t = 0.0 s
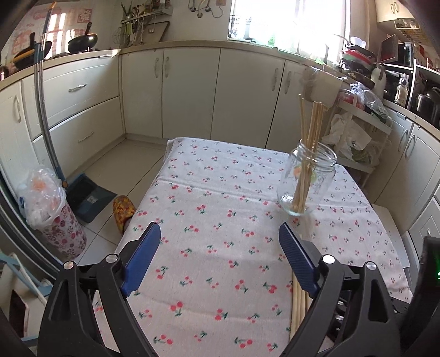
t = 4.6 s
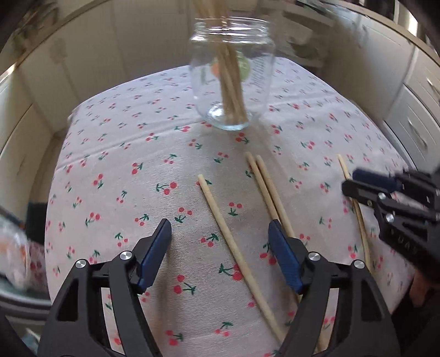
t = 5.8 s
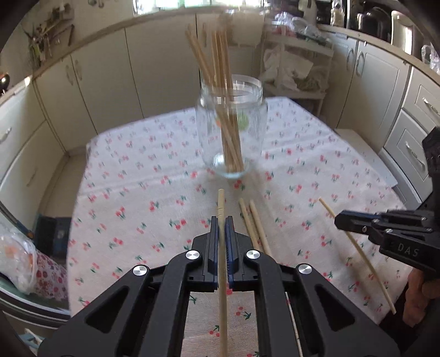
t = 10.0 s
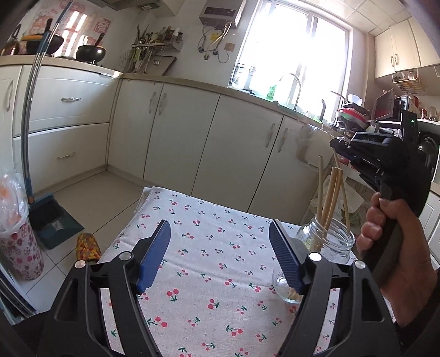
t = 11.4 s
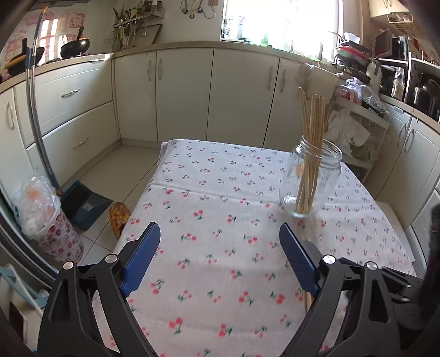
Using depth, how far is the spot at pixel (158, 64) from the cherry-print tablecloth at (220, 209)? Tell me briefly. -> roughly 103.4 cm
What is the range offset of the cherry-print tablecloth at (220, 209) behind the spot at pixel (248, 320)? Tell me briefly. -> Something like 12.9 cm.
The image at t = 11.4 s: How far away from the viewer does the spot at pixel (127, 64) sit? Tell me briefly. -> About 84.2 cm from the camera.
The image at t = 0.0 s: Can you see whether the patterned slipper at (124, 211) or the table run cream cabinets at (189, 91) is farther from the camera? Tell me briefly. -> Probably the table run cream cabinets.
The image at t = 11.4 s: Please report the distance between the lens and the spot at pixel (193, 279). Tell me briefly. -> Roughly 15.9 cm from the viewpoint.
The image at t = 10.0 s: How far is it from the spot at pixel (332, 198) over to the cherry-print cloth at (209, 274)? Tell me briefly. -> Just about 19.0 cm.
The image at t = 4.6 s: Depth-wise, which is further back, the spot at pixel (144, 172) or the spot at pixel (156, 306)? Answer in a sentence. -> I think the spot at pixel (144, 172).
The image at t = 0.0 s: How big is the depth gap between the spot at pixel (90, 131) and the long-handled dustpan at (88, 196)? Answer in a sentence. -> That's about 18.4 cm.
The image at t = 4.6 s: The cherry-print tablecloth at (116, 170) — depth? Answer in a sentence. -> The depth is 15.3 cm.
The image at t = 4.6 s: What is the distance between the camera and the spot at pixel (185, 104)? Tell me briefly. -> Roughly 21.4 cm.
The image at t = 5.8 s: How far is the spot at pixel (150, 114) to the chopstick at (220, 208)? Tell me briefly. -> Around 100.2 cm, point to point.
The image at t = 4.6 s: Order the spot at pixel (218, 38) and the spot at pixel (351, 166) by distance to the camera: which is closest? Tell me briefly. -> The spot at pixel (218, 38), by the look of it.
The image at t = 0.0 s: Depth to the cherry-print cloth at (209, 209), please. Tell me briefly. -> About 26.2 cm.
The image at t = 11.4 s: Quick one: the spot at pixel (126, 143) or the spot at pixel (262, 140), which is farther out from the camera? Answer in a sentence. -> I'd go with the spot at pixel (126, 143).
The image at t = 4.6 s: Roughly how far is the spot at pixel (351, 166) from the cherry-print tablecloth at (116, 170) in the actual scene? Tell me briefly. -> ~26.3 cm
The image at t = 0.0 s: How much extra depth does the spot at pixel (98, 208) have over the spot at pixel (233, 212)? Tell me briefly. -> Something like 42.2 cm.
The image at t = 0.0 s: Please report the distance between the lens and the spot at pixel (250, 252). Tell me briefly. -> Roughly 20.9 cm.
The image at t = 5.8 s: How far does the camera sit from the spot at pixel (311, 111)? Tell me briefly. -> 89.5 cm or so.
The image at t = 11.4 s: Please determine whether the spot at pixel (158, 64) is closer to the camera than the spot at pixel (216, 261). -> no
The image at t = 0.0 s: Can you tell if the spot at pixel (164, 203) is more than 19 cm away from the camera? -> yes
